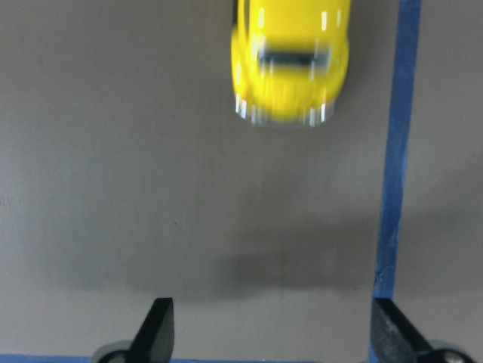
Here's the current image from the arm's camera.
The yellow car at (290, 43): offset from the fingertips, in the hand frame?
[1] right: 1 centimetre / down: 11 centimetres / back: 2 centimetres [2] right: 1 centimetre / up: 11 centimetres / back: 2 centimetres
2
